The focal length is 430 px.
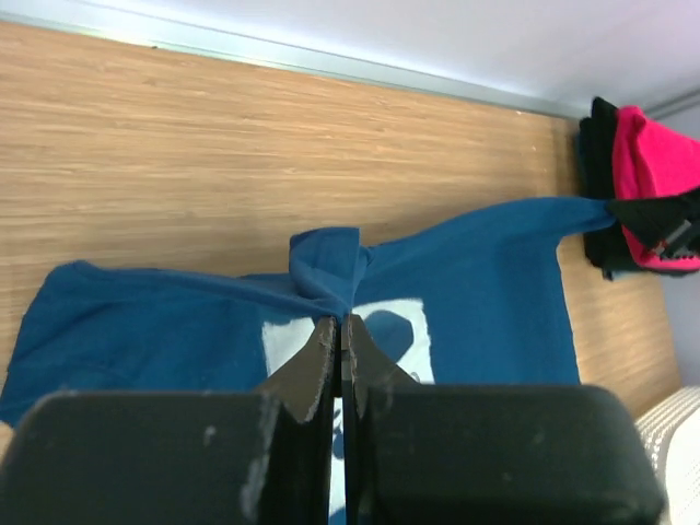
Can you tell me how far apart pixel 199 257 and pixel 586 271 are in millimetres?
570

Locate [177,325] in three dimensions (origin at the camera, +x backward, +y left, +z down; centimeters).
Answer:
(-33.0, 13.4, 4.7)

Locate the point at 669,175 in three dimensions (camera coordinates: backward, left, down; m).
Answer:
(-0.594, -0.447, -0.125)

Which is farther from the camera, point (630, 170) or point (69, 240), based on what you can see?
point (630, 170)

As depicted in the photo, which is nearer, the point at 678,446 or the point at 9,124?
the point at 9,124

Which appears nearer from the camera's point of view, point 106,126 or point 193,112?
point 106,126

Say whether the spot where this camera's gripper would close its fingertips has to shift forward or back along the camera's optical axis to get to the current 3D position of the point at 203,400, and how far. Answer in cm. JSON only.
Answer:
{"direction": "back", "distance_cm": 11.6}

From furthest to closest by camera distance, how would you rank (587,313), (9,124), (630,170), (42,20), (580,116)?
(580,116) → (587,313) → (630,170) → (42,20) → (9,124)

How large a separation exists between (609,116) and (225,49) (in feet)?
1.785

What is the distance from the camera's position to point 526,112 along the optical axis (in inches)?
25.37

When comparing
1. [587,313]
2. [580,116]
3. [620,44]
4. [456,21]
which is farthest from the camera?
[580,116]

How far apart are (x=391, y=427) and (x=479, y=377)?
0.502 metres

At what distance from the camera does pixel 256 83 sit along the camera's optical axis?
1.313ft

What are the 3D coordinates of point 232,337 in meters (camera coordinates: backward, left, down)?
(-0.353, 0.098, 0.060)

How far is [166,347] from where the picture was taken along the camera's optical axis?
0.323 meters

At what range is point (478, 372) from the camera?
0.499m

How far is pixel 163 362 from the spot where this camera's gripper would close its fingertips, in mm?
226

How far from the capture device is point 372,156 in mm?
462

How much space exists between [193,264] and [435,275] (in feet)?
0.864

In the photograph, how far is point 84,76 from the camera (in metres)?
0.324

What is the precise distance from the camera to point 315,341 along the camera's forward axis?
0.362ft

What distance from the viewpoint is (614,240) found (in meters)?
0.615

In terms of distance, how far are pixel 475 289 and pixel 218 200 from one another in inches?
12.33

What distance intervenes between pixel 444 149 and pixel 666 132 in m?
0.353

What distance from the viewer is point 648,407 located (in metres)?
0.692

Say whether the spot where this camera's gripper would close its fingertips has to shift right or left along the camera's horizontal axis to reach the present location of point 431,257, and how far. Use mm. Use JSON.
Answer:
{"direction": "right", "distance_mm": 93}

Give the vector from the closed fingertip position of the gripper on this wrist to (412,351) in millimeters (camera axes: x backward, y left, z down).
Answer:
(-303, -68, 73)
